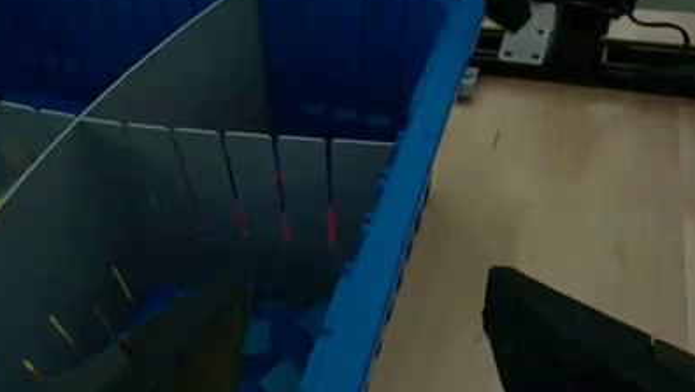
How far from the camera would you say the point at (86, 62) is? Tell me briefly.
59.0cm or so.
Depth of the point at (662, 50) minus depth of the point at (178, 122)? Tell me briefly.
The point at (662, 50) is farther by 21.7cm.
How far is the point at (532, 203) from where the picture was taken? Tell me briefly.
The depth is 54.0cm.
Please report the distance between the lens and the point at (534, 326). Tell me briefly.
Its depth is about 8.8cm.
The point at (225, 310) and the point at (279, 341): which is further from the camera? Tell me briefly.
The farther one is the point at (279, 341).
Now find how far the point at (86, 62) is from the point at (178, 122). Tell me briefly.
Around 23.3cm, point to point.
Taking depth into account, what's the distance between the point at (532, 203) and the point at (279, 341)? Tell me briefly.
Straight line: 27.2cm.
